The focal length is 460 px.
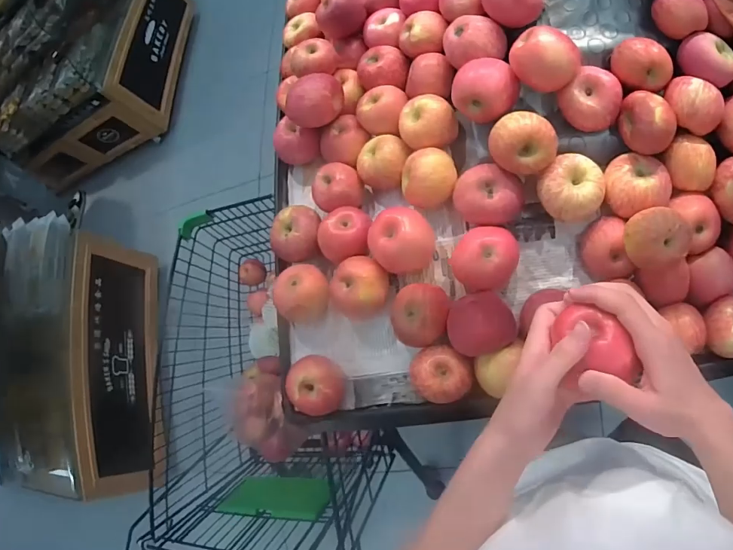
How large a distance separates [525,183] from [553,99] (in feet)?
0.38

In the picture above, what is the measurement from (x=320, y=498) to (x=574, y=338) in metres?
0.76

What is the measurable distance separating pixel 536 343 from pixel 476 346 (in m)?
0.14

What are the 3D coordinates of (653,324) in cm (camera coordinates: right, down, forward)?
(21.9, 3.6, 30.5)

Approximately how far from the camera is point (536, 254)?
0.55 meters

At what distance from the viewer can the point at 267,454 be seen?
1.06 meters

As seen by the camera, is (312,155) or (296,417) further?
(312,155)

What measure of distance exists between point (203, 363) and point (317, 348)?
1.829 ft

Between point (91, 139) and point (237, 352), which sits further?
point (91, 139)

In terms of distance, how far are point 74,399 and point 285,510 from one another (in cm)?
95.9

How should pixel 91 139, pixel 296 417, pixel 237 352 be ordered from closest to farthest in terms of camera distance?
pixel 296 417 → pixel 237 352 → pixel 91 139

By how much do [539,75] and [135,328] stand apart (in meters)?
1.68

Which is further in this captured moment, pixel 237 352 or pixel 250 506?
pixel 237 352

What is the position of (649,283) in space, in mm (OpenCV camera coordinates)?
(333, 6, 474)

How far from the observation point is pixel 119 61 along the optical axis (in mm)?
1673

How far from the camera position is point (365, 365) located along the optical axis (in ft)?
1.98

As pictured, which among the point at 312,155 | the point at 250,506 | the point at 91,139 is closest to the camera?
the point at 312,155

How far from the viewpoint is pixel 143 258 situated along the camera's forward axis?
1764mm

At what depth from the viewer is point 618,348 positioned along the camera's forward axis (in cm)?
31.5

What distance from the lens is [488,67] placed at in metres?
0.49

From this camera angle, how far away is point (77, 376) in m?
1.36

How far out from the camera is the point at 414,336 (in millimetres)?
528

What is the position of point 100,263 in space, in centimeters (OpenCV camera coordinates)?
(-100.9, -6.5, 153.6)
